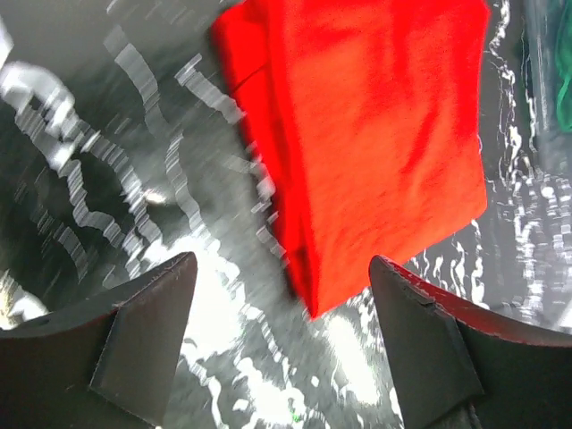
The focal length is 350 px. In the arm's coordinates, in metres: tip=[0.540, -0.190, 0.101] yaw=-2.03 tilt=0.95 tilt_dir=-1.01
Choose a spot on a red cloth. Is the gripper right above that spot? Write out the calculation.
Red cloth: at (356, 91)
Where the gripper would land: (203, 236)
Error right in the image ≈ 0.096 m
Error up in the image ≈ 0.097 m
Image right, in the arm's axes = (cos(yaw), sin(yaw)) = (cos(-2.03), sin(-2.03)) = (-0.443, -0.896)
Image up, in the arm's axes = (-sin(yaw), cos(yaw)) = (0.896, -0.443)
Move = error right × image right + error up × image up = 0.096 × (-0.443, -0.896) + 0.097 × (0.896, -0.443) = (0.044, -0.129) m
Goal = tip + move = (0.540, -0.190) + (0.044, -0.129) = (0.584, -0.319) m
Distance to move = √(0.044² + (-0.129)²) = 0.136 m
Lined up (within 0.02 m)? 0.136 ≥ 0.02, so no
